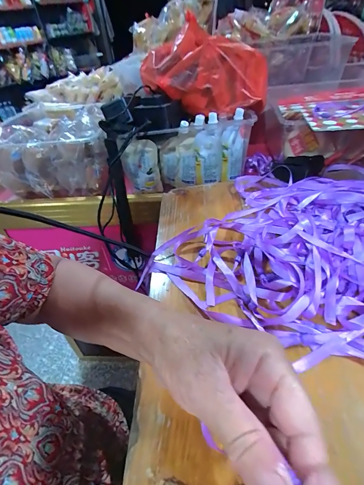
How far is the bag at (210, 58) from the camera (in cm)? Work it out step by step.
Edge pixels: (153, 49), (261, 111)
Actual span ≈ 25.3 cm
Span in pixels = √((261 − 153)² + (111 − 49)²) = 125 px
Focal length ≈ 280 px
Distance from the camera = focal length × actual span ÷ span in pixels = 280 × 25.3 ÷ 125 = 56.7 cm
